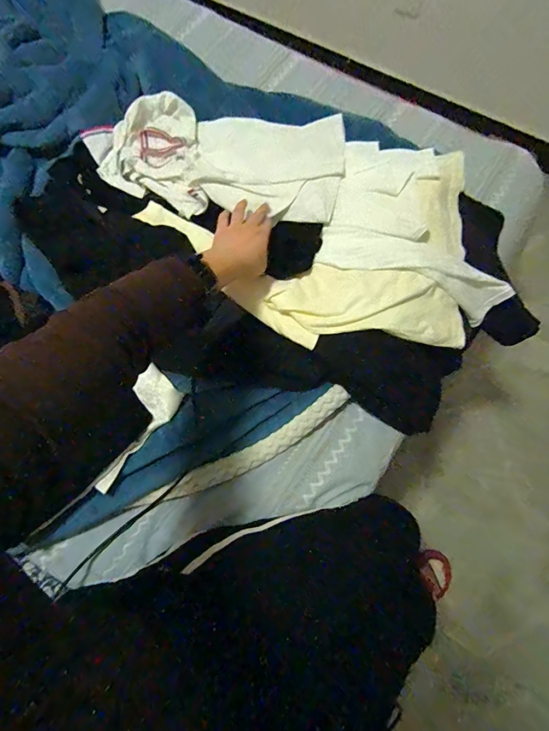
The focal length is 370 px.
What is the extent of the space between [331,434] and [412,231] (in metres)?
0.354

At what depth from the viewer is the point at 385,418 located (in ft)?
1.958

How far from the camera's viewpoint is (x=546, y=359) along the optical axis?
49.88 inches

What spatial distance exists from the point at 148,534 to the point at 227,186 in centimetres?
57.4

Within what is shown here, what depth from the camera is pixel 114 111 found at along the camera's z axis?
752mm

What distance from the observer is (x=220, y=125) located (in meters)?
0.717

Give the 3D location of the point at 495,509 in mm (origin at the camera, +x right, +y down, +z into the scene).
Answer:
(621, 406, 1033)

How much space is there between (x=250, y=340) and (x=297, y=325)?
0.076 metres

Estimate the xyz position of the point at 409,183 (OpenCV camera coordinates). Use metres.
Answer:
(0.226, -0.305, 0.614)

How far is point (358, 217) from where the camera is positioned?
1.995ft

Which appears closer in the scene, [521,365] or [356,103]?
[356,103]

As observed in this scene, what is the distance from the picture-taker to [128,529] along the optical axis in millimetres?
556

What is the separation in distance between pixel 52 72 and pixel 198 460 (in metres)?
0.804

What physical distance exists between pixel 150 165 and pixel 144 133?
0.276ft

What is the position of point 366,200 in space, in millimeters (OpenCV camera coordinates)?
(153, -274, 611)

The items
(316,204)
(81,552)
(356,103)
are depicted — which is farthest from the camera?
(356,103)

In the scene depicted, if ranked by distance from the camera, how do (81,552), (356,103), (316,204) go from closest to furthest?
1. (81,552)
2. (316,204)
3. (356,103)

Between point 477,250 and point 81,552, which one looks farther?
point 477,250

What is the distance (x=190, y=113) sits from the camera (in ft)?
2.302

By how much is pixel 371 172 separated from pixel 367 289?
212 mm

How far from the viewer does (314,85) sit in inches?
31.60

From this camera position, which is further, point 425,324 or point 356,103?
point 356,103

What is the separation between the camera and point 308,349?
0.565 metres
